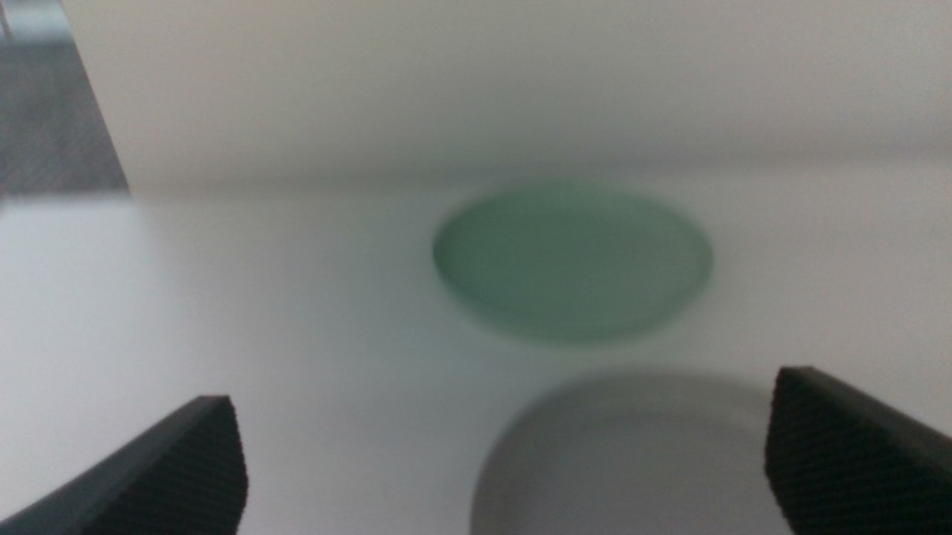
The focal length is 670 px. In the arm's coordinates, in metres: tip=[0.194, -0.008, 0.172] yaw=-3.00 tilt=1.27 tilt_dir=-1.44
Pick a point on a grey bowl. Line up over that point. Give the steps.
Grey bowl: pixel (625, 461)
Where the gripper would land: below the picture
Offset right in the picture: about 0.072 m
Offset up in the picture: about 0.122 m
Picture right, in the arm's axes = (cos(yaw), sin(yaw)) = (cos(-3.00), sin(-3.00)) = (-0.990, -0.141)
Picture up, in the arm's axes = (-sin(yaw), cos(yaw)) = (0.141, -0.990)
Move = offset right * picture right + offset up * picture up = 0.072 * (-0.990, -0.141) + 0.122 * (0.141, -0.990) = (-0.054, -0.131) m
Target = tip + move = (0.194, -0.008) + (-0.054, -0.131) = (0.140, -0.139) m
Distance to move = sqrt((-0.054)^2 + (-0.131)^2) = 0.142 m
Lined up to begin with (within 0.02 m)? 0.142 >= 0.02, so no
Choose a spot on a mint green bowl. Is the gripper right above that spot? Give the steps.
Mint green bowl: pixel (573, 263)
Where the gripper would land: below the picture
Offset right in the picture: about 0.068 m
Offset up in the picture: about 0.284 m
Picture right, in the arm's axes = (cos(yaw), sin(yaw)) = (cos(-3.00), sin(-3.00)) = (-0.990, -0.141)
Picture up, in the arm's axes = (-sin(yaw), cos(yaw)) = (0.141, -0.990)
Move = offset right * picture right + offset up * picture up = 0.068 * (-0.990, -0.141) + 0.284 * (0.141, -0.990) = (-0.027, -0.291) m
Target = tip + move = (0.194, -0.008) + (-0.027, -0.291) = (0.167, -0.299) m
Distance to move = sqrt((-0.027)^2 + (-0.291)^2) = 0.292 m
Lined up (within 0.02 m)? 0.292 >= 0.02, so no
